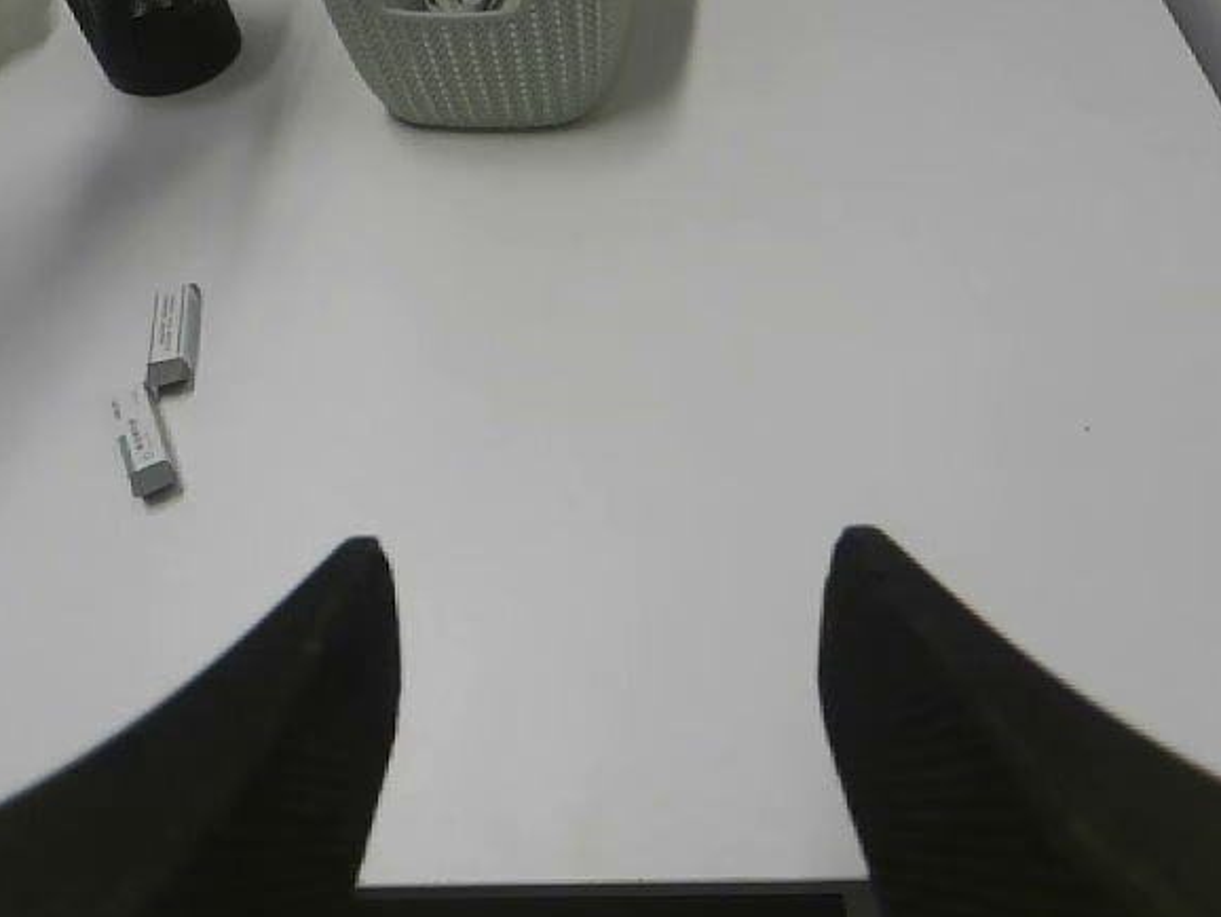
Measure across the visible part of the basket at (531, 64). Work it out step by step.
True size ≈ 13.9 cm
Edges: (336, 28), (628, 28)
Size in pixels = 628 - 336 = 292 px
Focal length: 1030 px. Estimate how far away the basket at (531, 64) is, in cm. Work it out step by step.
Distance from the camera = focal length × true size / size in pixels = 1030 × 13.9 / 292 = 49.0 cm
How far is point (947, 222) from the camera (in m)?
0.465
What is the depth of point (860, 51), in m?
0.545
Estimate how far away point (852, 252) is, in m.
0.457
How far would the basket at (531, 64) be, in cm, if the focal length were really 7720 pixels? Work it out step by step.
Distance from the camera = focal length × true size / size in pixels = 7720 × 13.9 / 292 = 367.5 cm
